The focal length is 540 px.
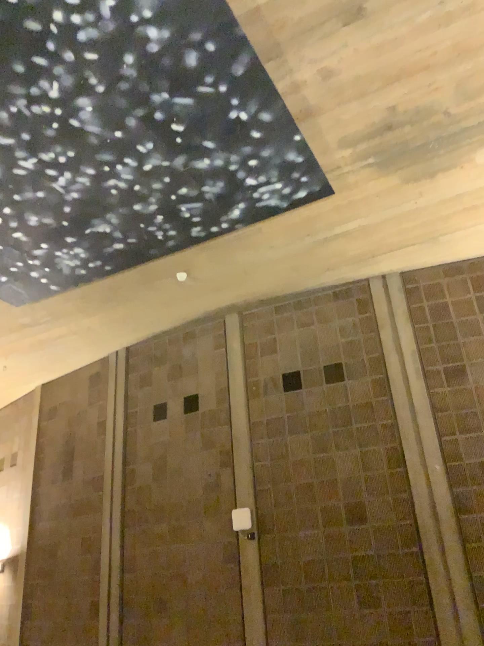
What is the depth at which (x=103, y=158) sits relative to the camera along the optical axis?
13.8 feet

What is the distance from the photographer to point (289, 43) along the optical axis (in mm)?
3486

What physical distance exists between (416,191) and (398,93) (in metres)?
1.22

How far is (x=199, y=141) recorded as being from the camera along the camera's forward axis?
411cm

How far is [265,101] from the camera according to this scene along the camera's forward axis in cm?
383

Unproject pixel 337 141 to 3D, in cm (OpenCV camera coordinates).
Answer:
(77, -139, 430)

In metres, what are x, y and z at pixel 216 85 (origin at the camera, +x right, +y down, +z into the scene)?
(-0.16, -1.56, 3.66)

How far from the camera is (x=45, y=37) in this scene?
3.26m

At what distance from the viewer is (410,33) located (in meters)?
3.48

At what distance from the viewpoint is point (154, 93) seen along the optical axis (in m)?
3.68

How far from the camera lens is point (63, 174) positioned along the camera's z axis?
4.32m

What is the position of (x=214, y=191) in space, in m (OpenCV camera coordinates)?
(-0.23, -1.09, 4.75)

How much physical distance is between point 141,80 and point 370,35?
4.98 ft

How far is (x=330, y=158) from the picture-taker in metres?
4.49
